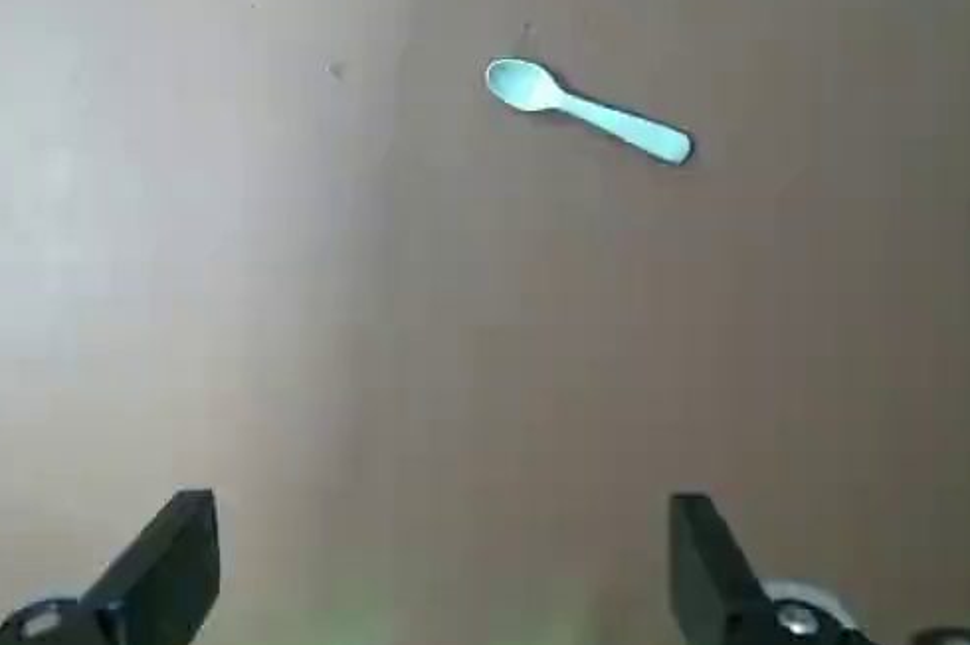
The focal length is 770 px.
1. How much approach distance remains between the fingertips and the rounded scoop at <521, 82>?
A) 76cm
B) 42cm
B
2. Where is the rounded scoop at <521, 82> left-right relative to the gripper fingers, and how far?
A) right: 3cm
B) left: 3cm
A
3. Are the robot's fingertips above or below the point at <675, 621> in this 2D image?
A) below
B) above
B
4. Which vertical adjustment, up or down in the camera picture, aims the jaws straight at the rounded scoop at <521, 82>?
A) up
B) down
A
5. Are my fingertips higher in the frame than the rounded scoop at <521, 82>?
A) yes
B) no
B
